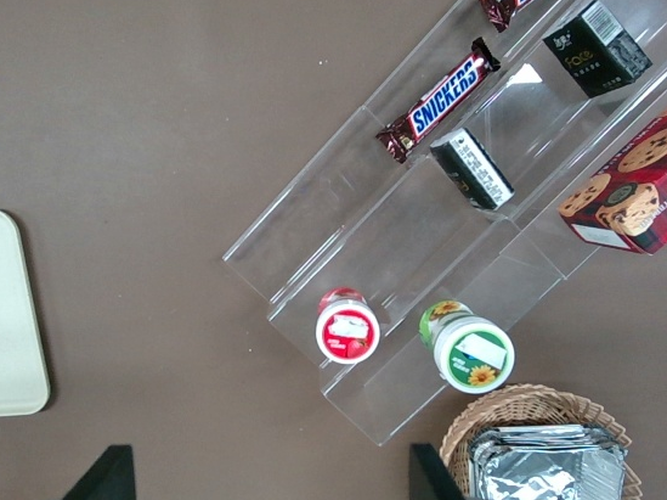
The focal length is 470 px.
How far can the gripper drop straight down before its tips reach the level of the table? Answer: 41.8 centimeters
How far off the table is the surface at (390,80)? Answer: 0.0 centimeters
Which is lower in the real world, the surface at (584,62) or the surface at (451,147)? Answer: the surface at (584,62)
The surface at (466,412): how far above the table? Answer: 1.7 centimeters
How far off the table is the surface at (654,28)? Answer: 2.5 centimeters
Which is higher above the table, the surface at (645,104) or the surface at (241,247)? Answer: the surface at (645,104)
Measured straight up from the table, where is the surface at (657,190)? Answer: 23.0 centimeters
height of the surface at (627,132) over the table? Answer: 13.0 centimeters
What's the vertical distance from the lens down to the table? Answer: 56.0 centimeters
